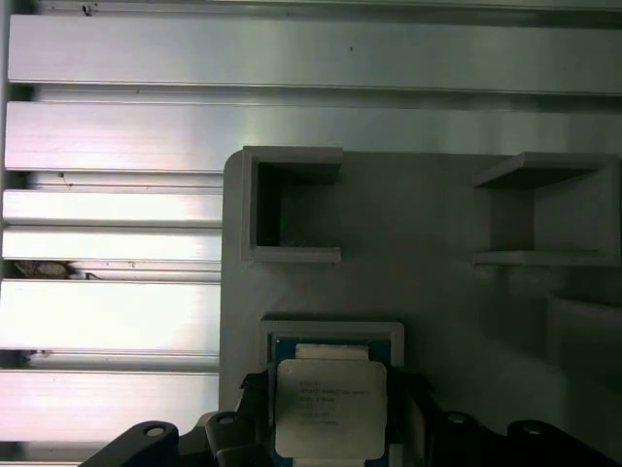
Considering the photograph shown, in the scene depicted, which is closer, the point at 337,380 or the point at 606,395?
the point at 337,380

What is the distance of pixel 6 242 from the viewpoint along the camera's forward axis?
0.171m

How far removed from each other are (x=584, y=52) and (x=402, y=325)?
0.151 meters

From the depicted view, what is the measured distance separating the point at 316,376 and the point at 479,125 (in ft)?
0.425

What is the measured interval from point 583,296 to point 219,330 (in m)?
0.159

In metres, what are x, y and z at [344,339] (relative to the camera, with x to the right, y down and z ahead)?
(0.013, 0.039, 0.150)

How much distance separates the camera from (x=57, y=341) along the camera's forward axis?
169 millimetres

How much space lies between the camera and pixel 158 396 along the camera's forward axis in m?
0.168

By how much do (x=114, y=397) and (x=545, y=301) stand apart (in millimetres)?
193

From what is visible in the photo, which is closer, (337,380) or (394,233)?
(337,380)

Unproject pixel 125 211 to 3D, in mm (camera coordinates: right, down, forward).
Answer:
(-83, -12, 171)

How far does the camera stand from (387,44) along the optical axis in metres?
0.173

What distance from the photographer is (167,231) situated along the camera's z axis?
0.171 meters

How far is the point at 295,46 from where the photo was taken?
6.80 inches

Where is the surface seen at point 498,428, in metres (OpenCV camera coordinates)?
(0.081, 0.082, 0.164)

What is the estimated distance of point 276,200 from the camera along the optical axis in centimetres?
15.7

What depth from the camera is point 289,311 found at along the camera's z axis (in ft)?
0.534

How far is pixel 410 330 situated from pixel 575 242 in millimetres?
71

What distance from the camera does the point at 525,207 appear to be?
0.165 metres

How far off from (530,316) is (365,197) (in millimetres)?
87
